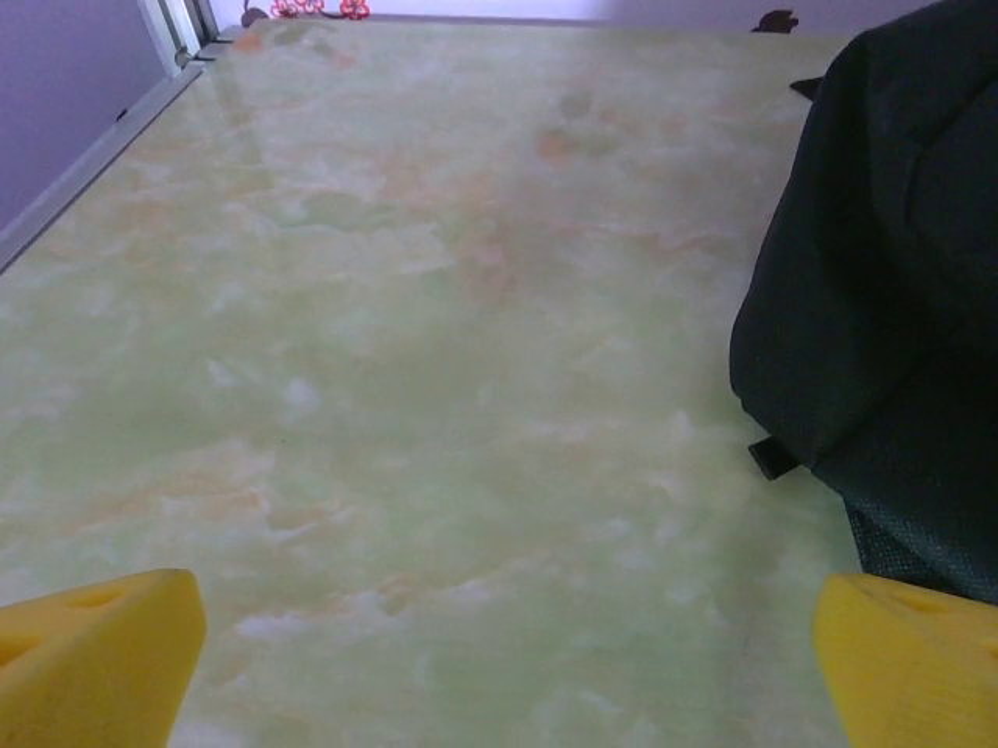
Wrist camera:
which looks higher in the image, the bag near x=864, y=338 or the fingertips The bag near x=864, y=338 is higher in the image.
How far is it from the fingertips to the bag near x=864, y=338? The gap is 10 cm.
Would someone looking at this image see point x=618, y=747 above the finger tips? No.
